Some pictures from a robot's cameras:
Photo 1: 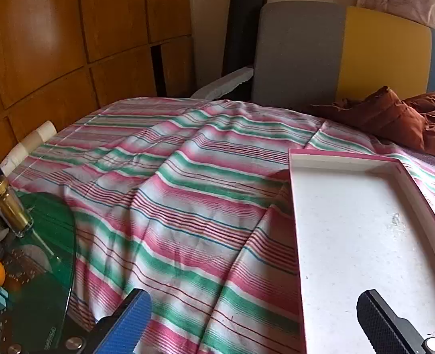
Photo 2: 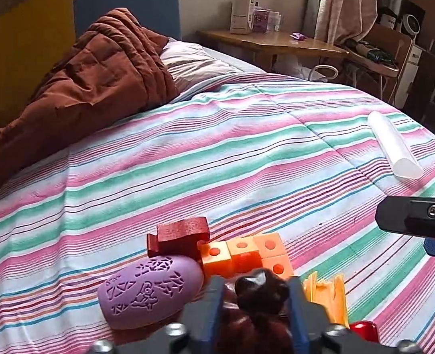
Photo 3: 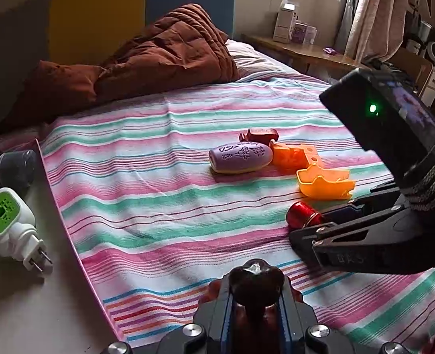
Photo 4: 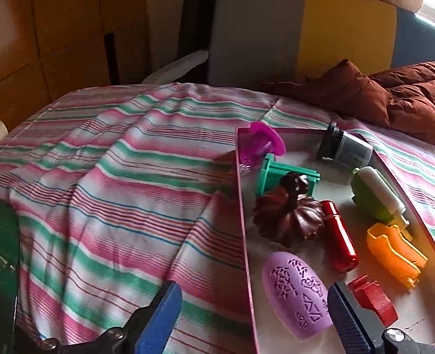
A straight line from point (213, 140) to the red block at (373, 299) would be 29.4 cm long.
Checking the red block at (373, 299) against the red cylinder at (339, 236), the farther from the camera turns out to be the red cylinder.
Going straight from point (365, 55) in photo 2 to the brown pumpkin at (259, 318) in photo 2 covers 167.9 cm.
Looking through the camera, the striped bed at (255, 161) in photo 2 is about 27.6 cm away.
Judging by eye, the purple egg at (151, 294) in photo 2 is 13.4 cm from the camera.
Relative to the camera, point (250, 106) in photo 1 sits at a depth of 59.1 cm.
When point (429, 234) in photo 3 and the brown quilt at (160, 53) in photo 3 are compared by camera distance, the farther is the brown quilt at (160, 53) in photo 3.
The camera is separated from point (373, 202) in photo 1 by 28.3 cm.
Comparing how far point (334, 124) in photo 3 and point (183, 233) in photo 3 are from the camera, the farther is point (334, 124) in photo 3.
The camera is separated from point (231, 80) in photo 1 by 91.3 cm.
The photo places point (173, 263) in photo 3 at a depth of 17.9 cm.
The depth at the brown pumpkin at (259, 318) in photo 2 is 9.6 cm.
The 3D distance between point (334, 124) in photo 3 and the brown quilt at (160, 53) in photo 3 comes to 37.2 cm.
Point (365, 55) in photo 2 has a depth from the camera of 122.8 cm.
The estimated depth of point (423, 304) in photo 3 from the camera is 14.7 cm.
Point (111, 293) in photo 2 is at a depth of 13.4 cm.
